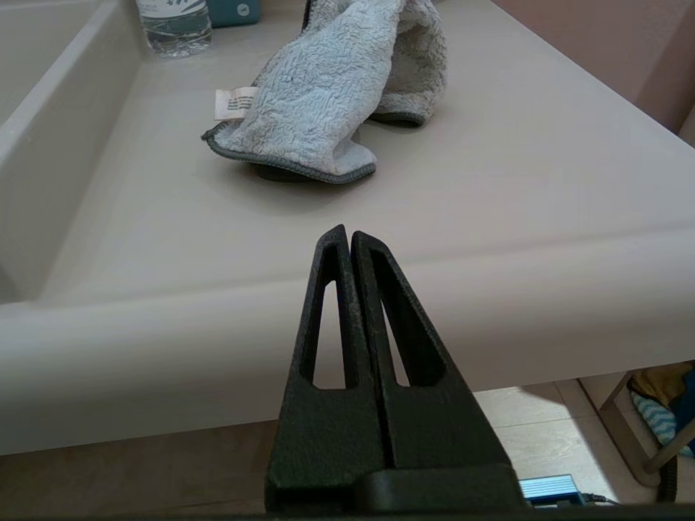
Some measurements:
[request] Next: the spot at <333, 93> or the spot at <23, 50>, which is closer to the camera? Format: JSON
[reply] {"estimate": "spot at <333, 93>"}
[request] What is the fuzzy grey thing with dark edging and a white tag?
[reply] It is a cloth, like a small towel or cleaning rag.
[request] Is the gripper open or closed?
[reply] It is closed.
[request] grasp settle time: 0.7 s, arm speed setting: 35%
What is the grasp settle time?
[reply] 0.7 s
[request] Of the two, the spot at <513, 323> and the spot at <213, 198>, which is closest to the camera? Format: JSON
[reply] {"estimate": "spot at <513, 323>"}
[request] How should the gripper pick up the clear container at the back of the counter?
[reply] Open the fingers around its sides, grip it gently and keep it upright so it doesn't spill or tip.
